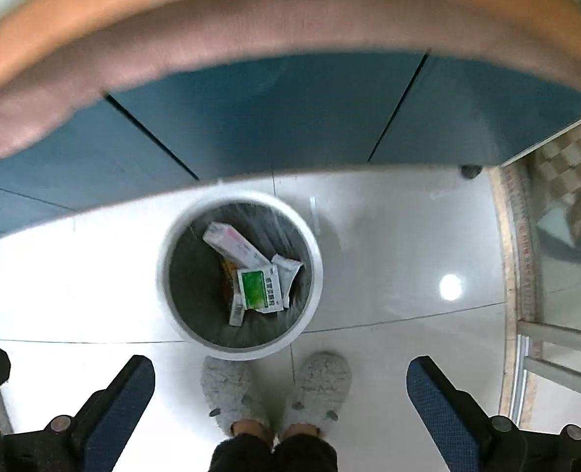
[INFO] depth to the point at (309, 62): 0.264m
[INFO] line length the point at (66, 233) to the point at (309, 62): 0.826m
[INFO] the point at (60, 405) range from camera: 0.652m
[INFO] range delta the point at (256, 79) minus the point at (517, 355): -0.363m
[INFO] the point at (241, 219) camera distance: 0.503m
